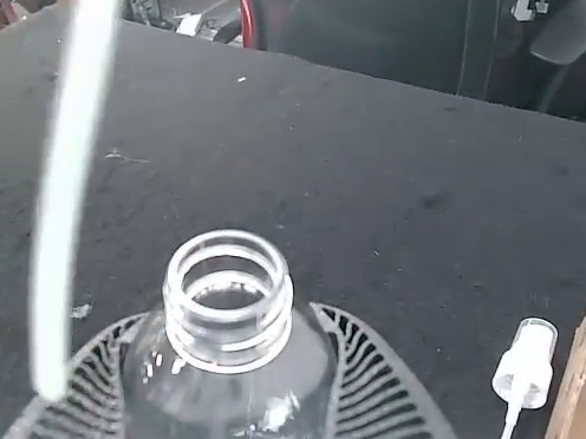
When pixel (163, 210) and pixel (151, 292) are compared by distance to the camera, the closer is pixel (151, 292).
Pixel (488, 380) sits 26.1 centimeters from the camera.
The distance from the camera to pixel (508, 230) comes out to 33.5 centimeters.
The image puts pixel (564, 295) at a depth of 30.1 centimeters.
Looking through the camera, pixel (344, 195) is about 35.9 centimeters away.
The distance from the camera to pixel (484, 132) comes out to 40.8 centimeters.
